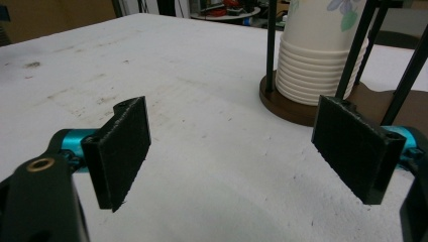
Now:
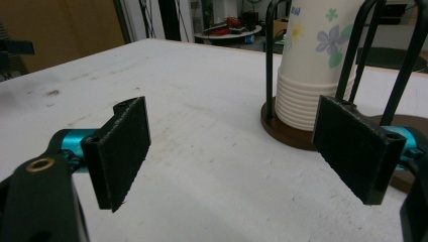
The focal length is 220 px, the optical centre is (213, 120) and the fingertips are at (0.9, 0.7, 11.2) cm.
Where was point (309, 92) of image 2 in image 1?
[315, 60]
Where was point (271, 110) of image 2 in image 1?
[271, 84]
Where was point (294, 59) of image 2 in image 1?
[300, 21]
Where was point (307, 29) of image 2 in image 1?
out of view
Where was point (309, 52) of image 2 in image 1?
[319, 12]
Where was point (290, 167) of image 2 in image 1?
[291, 144]
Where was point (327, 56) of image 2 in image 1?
[340, 17]
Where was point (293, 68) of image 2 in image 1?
[299, 31]
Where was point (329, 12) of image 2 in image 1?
out of view
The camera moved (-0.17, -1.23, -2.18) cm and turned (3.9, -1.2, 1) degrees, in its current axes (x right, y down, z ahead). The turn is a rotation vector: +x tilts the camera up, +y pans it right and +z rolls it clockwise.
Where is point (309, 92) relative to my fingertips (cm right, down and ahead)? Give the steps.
Match in image 1: (315, 60)
Lens distortion: small
Corrected for the turn = (315, 60) rotated by (-3.9, 1.2, -1) degrees = (318, 74)
Shift in y = 74 - 92 = -18 px
Pixels from centre = 74 - 120 = -46 px
Depth = (focal length * move down - pixels from centre * move ahead) / shift = (220 * (-1.23) - (-46) * (-2.18)) / (-18) = (-270.6 - 100.28) / (-18) = -370.88 / (-18) = 20.6 cm
Right of the camera = (x - centre x) * depth / focal length = (309 - 213) * 20.6 / 220 = 9.0 cm
Down from the camera = (y - centre y) * depth / focal length = (92 - 120) * 20.6 / 220 = -2.6 cm
From the fingertips = (right, down, depth) - fingertips = (9.0, -2.6, 20.6) - (0.9, 0.7, 11.2) = (8.1, -3.3, 9.4) cm
Would the fingertips close on that exact spot? no
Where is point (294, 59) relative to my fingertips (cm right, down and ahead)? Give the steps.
Match in image 1: (300, 21)
Lens distortion: small
Corrected for the turn = (300, 21) rotated by (-3.9, 1.2, -1) degrees = (301, 36)
Shift in y = 36 - 59 = -23 px
Pixels from centre = 36 - 120 = -84 px
Depth = (focal length * move down - pixels from centre * move ahead) / shift = (220 * (-1.23) - (-84) * (-2.18)) / (-23) = (-270.6 - 183.12) / (-23) = -453.72 / (-23) = 19.7 cm
Right of the camera = (x - centre x) * depth / focal length = (294 - 213) * 19.7 / 220 = 7.3 cm
Down from the camera = (y - centre y) * depth / focal length = (59 - 120) * 19.7 / 220 = -5.5 cm
From the fingertips = (right, down, depth) - fingertips = (7.3, -5.5, 19.7) - (0.9, 0.7, 11.2) = (6.4, -6.2, 8.5) cm
Would the fingertips close on that exact spot? no
